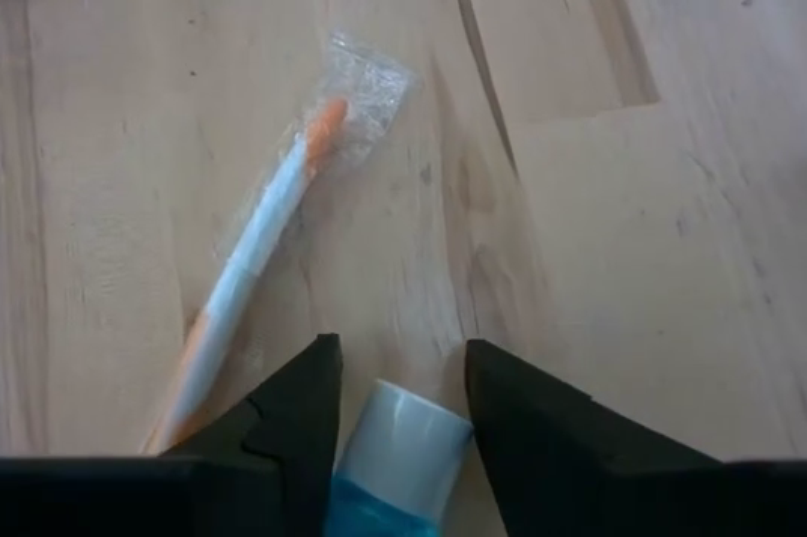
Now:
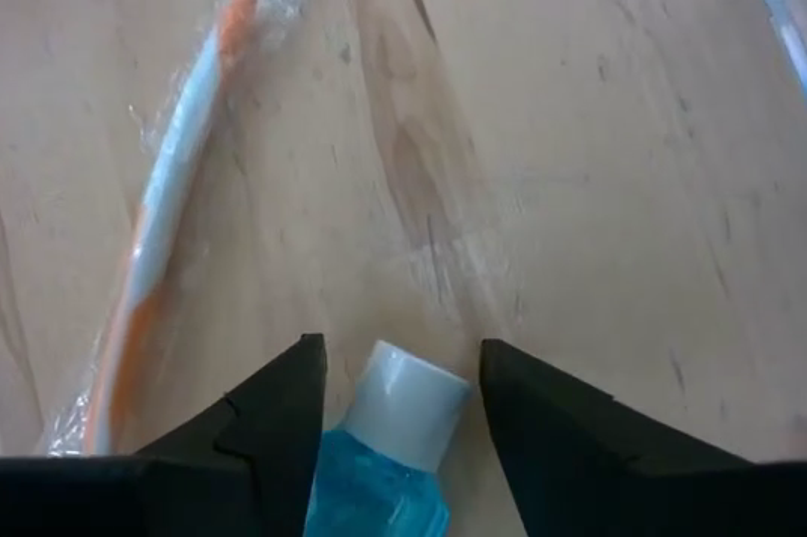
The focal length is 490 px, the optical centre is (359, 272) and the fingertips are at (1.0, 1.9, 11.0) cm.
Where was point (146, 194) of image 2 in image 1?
[210, 301]
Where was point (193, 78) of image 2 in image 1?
[276, 183]
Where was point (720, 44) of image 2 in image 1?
[797, 213]
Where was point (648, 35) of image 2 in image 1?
[725, 197]
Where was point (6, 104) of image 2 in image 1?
[75, 181]
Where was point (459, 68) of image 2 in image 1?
[538, 204]
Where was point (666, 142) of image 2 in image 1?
[740, 305]
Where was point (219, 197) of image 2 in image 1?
[280, 310]
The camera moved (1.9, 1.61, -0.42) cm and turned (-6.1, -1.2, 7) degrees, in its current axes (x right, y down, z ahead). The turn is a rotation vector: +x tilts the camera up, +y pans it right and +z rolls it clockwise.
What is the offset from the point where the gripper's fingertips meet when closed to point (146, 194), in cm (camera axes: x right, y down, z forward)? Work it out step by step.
Match in image 1: (210, 301)
Lens distortion: small
With the camera's turn undone = (210, 301) rotated by (6.1, 1.2, -7) degrees = (223, 266)
Disparity in x = 223 − 146 = 77 px
Pixels from centre = 223 − 359 = -136 px
Depth = (focal length × move right − pixels from centre × move ahead) ÷ disparity = (490 × 1.9 − (-136) × (-0.42)) ÷ 77 = (931 − 57.12) ÷ 77 = 873.88 ÷ 77 = 11.3 cm
Right of the camera = (x − centre x) × depth ÷ focal length = (146 − 359) × 11.3 ÷ 490 = -4.9 cm
Down from the camera = (y − centre y) × depth ÷ focal length = (194 − 272) × 11.3 ÷ 490 = -1.8 cm
Offset = (right, down, depth) − fingertips = (-4.9, -1.8, 11.3) − (1.0, 1.9, 11.0) = (-5.9, -3.7, 0.3) cm
Between the fingers? no
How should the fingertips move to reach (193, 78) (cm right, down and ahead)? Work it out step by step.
Match in image 1: (276, 183)
Lens distortion: small
With the camera's turn undone = (276, 183) rotated by (6.1, 1.2, -7) degrees = (271, 139)
Disparity in x = 271 − 193 = 78 px
Pixels from centre = 271 − 359 = -88 px
Depth = (focal length × move right − pixels from centre × move ahead) ÷ disparity = (490 × 1.9 − (-88) × (-0.42)) ÷ 78 = (931 − 36.96) ÷ 78 = 894.04 ÷ 78 = 11.5 cm
Right of the camera = (x − centre x) × depth ÷ focal length = (193 − 359) × 11.5 ÷ 490 = -3.9 cm
Down from the camera = (y − centre y) × depth ÷ focal length = (78 − 272) × 11.5 ÷ 490 = -4.6 cm
Offset = (right, down, depth) − fingertips = (-3.9, -4.6, 11.5) − (1.0, 1.9, 11.0) = (-4.9, -6.5, 0.5) cm
Between the fingers? no
